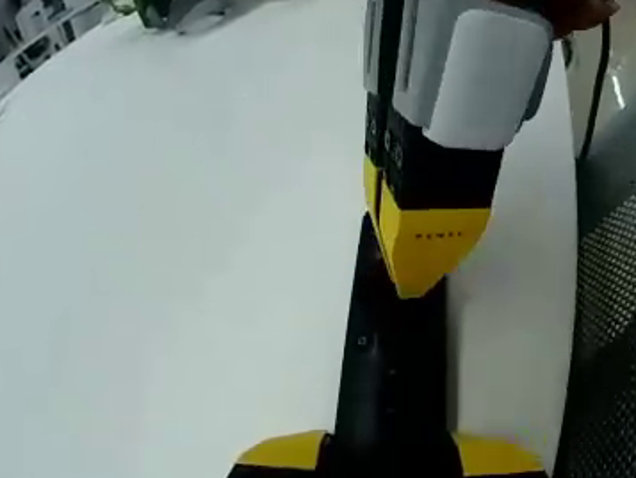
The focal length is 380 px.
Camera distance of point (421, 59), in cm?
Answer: About 6.3 centimeters
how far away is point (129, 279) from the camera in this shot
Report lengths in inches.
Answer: About 7.6 inches
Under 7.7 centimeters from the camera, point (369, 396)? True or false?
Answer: False
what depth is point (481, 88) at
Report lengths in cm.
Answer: About 6.2 centimeters
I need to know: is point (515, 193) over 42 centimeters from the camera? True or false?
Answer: False
